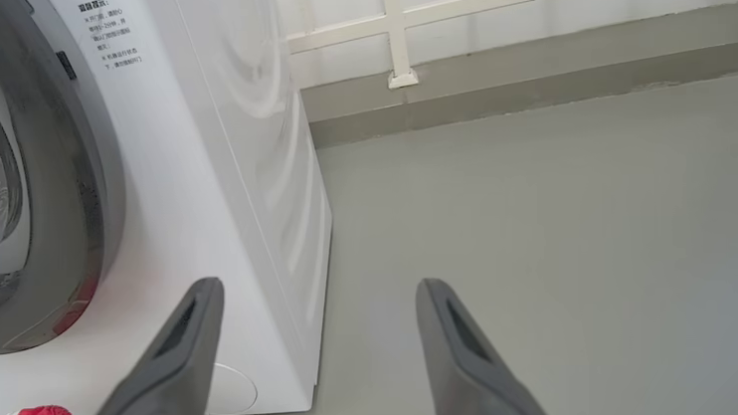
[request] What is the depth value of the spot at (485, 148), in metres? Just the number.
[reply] 1.091
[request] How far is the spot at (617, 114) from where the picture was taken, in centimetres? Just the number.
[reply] 111.3
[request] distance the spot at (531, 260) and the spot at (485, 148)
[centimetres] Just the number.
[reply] 37.3
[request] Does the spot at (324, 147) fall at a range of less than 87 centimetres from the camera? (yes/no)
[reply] no
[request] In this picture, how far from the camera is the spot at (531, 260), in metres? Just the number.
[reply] 0.780
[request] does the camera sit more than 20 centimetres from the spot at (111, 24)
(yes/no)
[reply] yes
